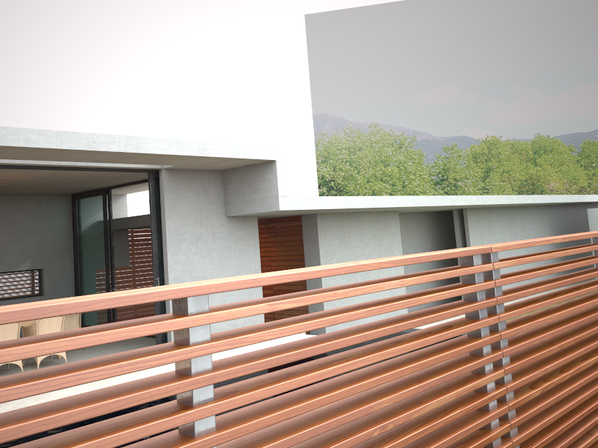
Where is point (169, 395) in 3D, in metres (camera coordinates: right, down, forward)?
(-0.35, 0.46, 1.79)

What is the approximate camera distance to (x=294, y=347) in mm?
2248

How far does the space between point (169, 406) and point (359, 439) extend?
79 centimetres

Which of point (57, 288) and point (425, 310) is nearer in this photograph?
point (425, 310)

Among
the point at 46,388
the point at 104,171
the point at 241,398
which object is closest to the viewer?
the point at 46,388

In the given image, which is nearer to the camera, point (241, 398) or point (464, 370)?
point (241, 398)

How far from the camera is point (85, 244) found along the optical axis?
49.3ft

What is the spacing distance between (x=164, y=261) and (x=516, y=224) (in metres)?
14.6

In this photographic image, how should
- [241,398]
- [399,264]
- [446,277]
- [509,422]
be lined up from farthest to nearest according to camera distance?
1. [509,422]
2. [446,277]
3. [399,264]
4. [241,398]

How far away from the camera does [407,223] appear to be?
20.0 meters

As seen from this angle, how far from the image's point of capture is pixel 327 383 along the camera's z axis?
8.01ft

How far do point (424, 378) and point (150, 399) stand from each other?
1399 millimetres

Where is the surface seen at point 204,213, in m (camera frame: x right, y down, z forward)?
(-1.80, -0.21, 12.24)

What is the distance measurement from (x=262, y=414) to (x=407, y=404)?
87 centimetres

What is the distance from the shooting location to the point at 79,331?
5.57 feet

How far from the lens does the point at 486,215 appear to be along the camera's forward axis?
68.0 feet

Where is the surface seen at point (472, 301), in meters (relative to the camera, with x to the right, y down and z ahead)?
(0.85, 0.37, 3.19)

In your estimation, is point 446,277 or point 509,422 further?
point 509,422

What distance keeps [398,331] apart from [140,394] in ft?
3.93

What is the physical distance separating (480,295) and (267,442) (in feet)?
5.01

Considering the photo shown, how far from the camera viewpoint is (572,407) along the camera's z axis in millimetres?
3816

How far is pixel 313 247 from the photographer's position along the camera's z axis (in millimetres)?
14745

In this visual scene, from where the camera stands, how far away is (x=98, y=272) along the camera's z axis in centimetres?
1464
